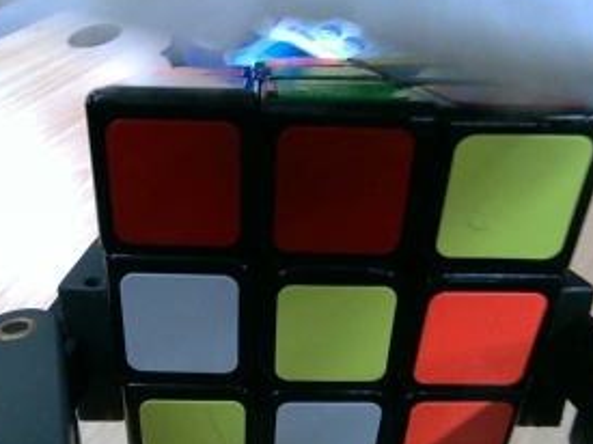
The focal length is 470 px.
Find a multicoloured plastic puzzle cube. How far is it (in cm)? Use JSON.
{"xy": [335, 296], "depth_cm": 6.7}
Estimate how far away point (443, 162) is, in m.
0.059
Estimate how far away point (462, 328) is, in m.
0.069
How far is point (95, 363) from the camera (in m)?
0.077
